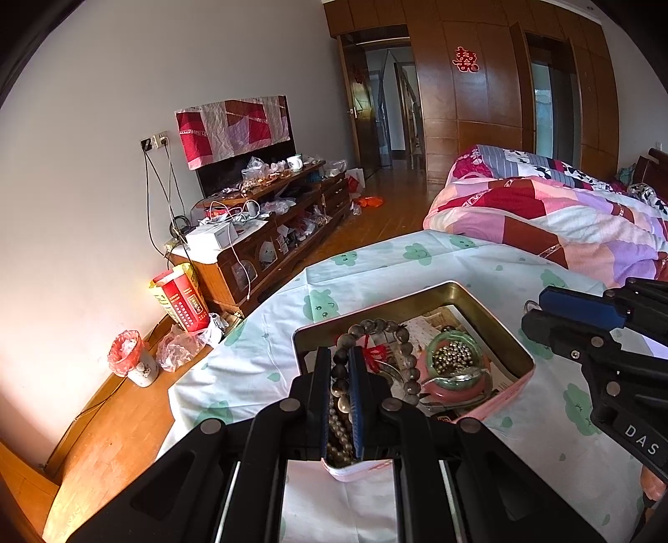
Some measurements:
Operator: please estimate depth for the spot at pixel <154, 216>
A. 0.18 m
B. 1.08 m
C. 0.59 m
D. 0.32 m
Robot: B
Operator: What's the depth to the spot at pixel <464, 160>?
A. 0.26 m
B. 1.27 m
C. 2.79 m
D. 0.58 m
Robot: B
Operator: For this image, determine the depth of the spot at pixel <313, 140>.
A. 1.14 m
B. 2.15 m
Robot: B
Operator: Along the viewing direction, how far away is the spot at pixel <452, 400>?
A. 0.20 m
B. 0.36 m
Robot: A
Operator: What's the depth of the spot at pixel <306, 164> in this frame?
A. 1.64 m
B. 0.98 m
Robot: A
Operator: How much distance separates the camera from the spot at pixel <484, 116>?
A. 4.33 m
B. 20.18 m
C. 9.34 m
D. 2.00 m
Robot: D
